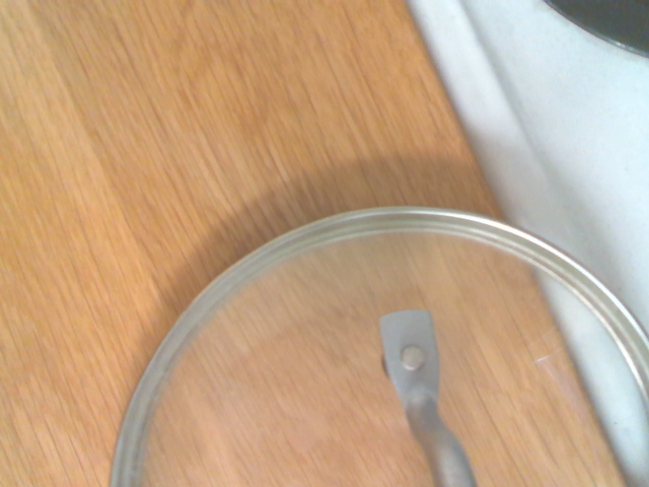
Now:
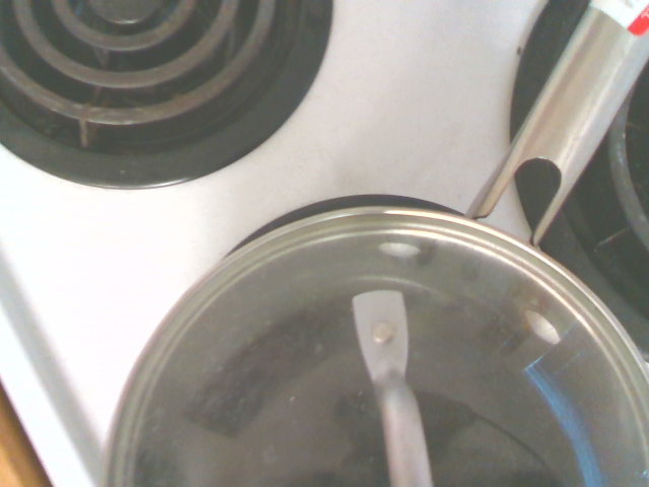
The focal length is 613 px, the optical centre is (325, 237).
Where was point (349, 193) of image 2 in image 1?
out of view
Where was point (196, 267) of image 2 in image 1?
out of view
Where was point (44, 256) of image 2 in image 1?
[601, 154]
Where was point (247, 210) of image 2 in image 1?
out of view
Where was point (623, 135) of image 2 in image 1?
out of view
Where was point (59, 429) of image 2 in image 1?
[635, 393]
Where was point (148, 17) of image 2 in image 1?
out of view
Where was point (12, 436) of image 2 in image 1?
[583, 398]
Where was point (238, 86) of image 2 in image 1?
out of view
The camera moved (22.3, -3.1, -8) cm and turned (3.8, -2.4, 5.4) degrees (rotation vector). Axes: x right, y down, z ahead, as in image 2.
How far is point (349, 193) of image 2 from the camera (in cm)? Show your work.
Same point in image 1: out of view, so can't triangulate
Depth by eye ≈ 28.9 cm
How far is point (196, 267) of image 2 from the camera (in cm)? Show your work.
Same point in image 1: out of view, so can't triangulate
Depth by eye ≈ 28.2 cm
